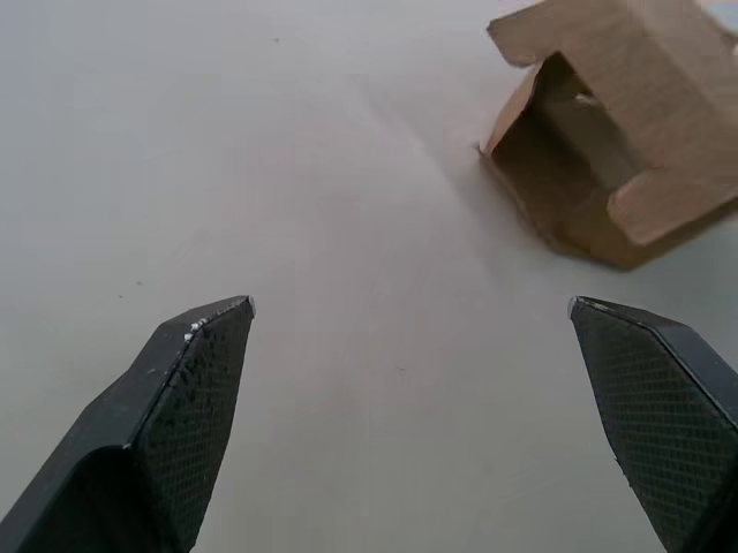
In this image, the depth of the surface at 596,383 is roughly 9.2 cm.
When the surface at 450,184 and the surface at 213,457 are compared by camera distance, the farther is the surface at 450,184.
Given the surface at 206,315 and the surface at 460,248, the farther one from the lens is the surface at 460,248.
